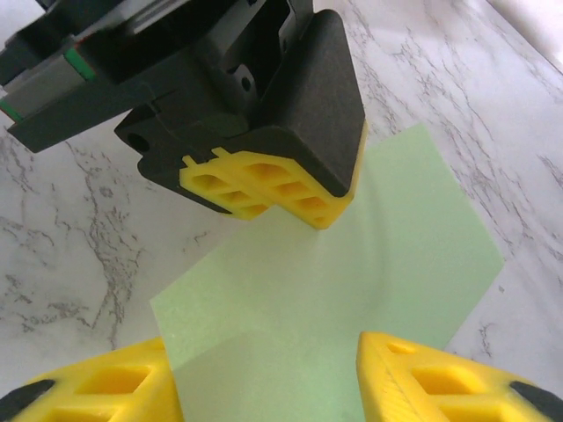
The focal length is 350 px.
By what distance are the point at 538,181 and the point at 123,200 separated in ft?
0.94

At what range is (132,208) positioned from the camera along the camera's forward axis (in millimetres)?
141

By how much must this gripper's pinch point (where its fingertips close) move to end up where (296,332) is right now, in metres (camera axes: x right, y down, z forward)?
(0.005, 0.006, 0.028)

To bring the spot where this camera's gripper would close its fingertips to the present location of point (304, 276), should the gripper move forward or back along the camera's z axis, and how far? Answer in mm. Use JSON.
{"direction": "forward", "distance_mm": 37}

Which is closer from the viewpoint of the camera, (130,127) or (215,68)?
(215,68)

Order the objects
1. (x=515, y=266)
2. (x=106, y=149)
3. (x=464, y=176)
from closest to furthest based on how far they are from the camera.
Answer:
(x=106, y=149) < (x=515, y=266) < (x=464, y=176)

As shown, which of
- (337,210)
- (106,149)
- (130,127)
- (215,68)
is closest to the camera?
(215,68)

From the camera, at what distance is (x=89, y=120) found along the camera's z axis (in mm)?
80

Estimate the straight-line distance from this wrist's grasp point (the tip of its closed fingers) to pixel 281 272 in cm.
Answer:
3.2

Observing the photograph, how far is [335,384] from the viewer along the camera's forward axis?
0.13m

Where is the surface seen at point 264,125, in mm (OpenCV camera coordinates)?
(-3, -18, 71)

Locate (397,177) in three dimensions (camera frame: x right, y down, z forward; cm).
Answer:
(6.4, -2.0, 19.2)

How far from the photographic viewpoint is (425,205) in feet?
0.64

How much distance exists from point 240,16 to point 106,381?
7.9 cm

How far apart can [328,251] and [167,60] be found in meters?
0.10

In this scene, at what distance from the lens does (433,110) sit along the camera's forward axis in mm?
253

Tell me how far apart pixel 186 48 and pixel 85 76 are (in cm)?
2.6

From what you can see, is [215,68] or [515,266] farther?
[515,266]

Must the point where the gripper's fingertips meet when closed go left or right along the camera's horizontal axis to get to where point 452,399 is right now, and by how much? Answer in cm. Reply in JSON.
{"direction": "right", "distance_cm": 2.9}

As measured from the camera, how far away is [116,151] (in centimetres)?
14.9

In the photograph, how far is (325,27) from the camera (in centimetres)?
9.8

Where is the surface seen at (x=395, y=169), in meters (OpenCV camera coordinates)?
(0.064, -0.025, 0.194)

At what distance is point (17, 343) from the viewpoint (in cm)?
10.8

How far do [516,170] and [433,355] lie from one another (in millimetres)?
240

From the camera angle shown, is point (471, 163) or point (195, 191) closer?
point (195, 191)

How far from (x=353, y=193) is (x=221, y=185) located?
0.128ft

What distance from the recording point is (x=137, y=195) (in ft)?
0.47
